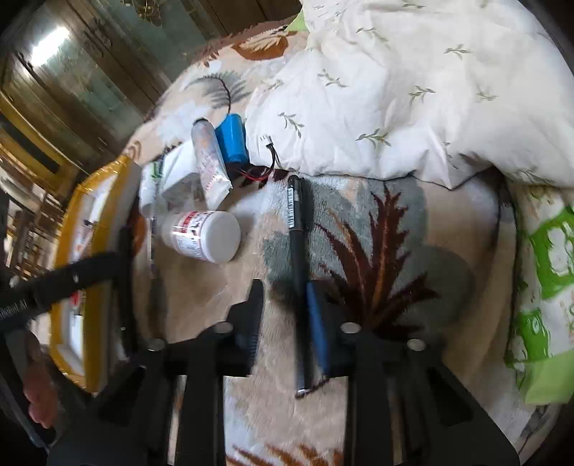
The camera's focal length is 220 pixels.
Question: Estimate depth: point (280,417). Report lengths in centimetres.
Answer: 10.1 centimetres

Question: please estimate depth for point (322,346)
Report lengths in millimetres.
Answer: 73 millimetres

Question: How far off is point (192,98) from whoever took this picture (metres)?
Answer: 0.290 metres

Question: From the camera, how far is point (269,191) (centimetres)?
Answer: 16.2 centimetres

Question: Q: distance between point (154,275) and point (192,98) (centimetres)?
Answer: 28.8 centimetres

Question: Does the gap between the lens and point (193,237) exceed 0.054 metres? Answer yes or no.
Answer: Yes

